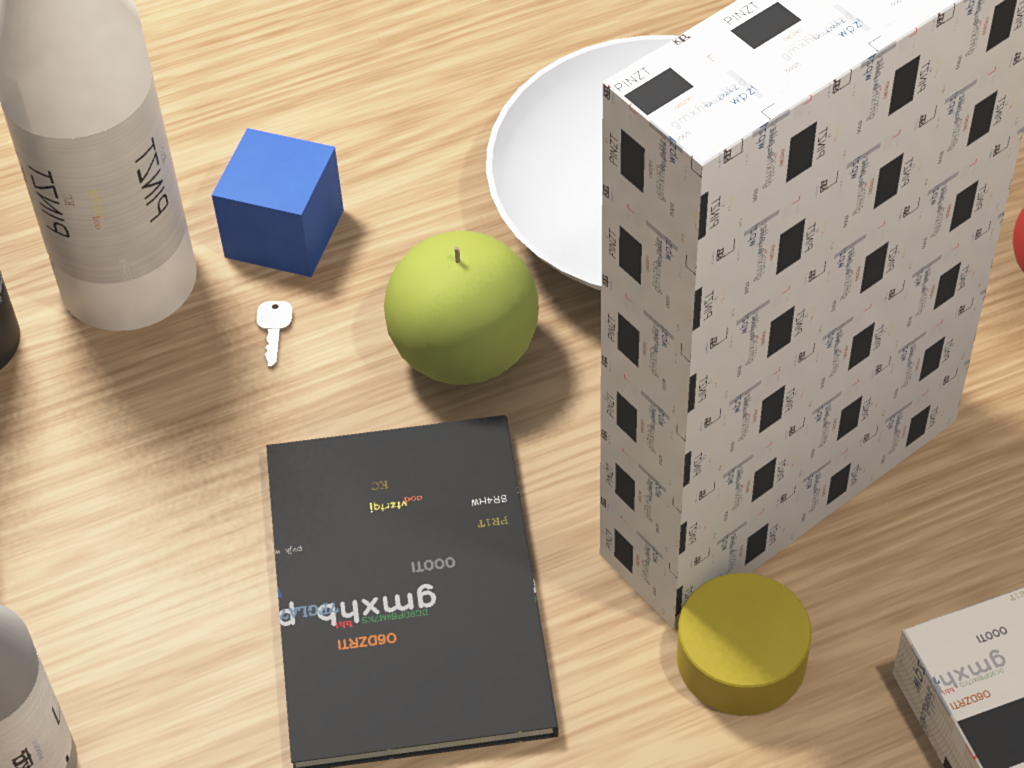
Question: Give the depth of the box seen at (x=791, y=266) relative to the camera. A rough figure will do. Tell me briefly.
Answer: About 34 in from the camera.

Question: Guess how far the book seen at (x=406, y=595) is from the lens. A rough figure will do. Tell me briefly.
Answer: Looks like 41 in.

Question: What is the distance between the camera and the cylinder seen at (x=743, y=643)? A rough figure will do. Tell me briefly.
Answer: The depth is 39 in.

Question: How far from the camera would you say the cube seen at (x=278, y=202) is? A rough figure will do. Tell me briefly.
Answer: I'd estimate 45 in.

